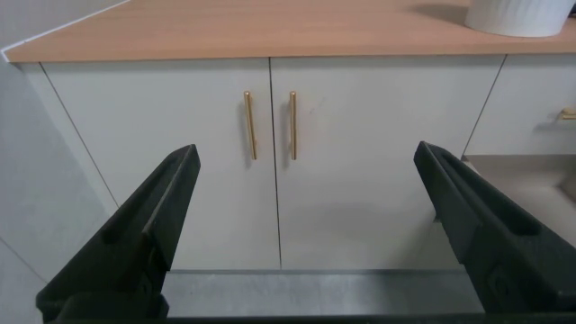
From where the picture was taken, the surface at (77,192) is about 64 centimetres away.
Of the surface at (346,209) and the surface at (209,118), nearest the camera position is the surface at (209,118).
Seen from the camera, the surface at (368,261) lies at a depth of 91 centimetres.
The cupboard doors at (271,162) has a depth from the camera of 65 centimetres.
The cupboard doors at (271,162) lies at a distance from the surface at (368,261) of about 50 centimetres.
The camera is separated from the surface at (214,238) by 83 centimetres.
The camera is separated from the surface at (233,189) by 70 centimetres.
